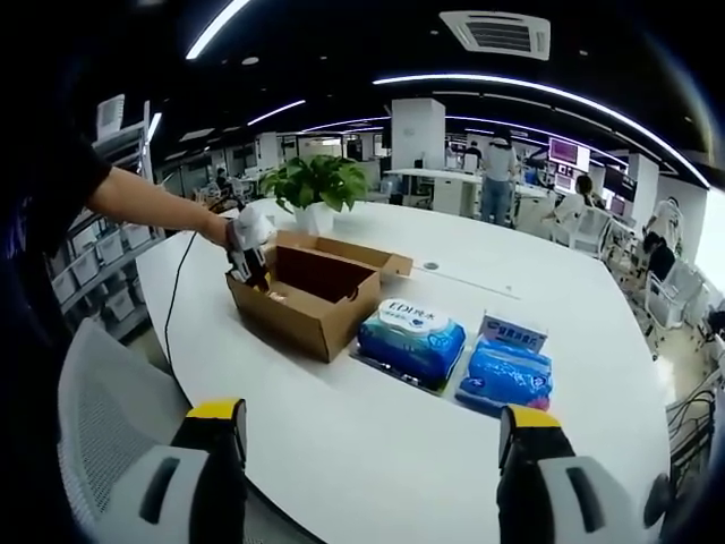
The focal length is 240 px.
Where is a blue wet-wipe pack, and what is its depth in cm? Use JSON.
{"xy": [414, 339], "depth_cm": 31.4}
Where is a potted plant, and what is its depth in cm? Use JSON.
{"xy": [321, 184], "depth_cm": 71.3}
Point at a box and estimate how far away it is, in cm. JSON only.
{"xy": [325, 278], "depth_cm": 49.1}
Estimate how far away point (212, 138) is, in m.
4.222
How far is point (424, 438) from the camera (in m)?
0.249
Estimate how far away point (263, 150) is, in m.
5.048
